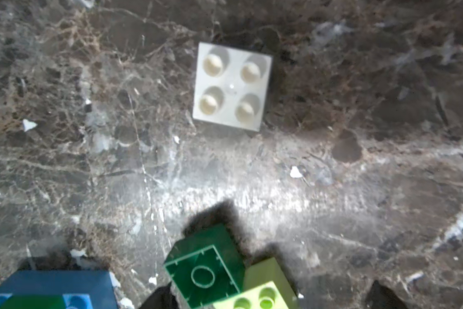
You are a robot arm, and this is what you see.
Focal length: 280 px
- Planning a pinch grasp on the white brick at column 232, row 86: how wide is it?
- about 1.3 inches
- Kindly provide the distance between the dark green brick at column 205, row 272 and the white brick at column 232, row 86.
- about 3.9 inches
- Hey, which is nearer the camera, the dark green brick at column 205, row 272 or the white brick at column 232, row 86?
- the white brick
